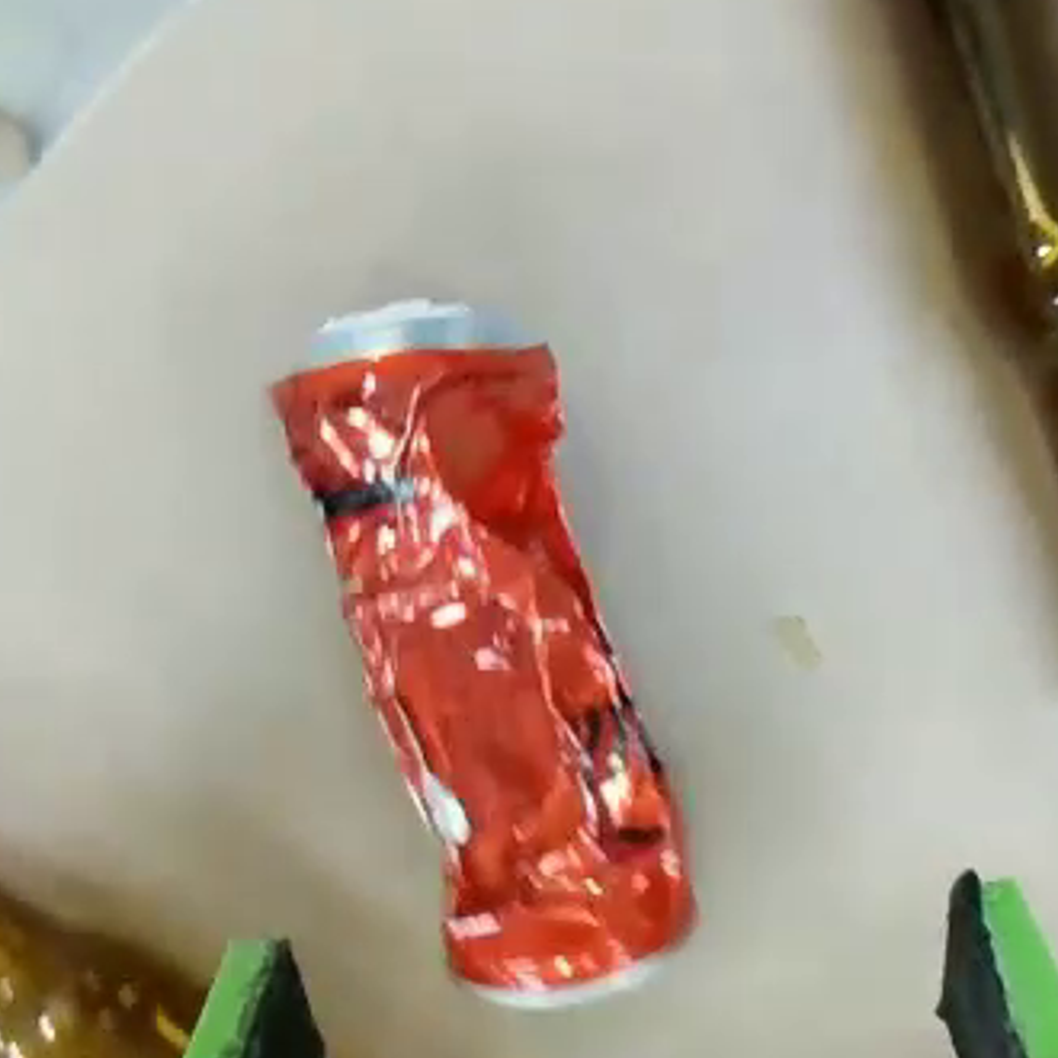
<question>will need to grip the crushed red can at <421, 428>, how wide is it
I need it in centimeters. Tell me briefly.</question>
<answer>The breadth of the crushed red can at <421, 428> is about 4.3 centimeters.</answer>
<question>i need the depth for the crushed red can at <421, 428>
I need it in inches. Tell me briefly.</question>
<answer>The distance from the camera to the crushed red can at <421, 428> is 7.5 inches.</answer>
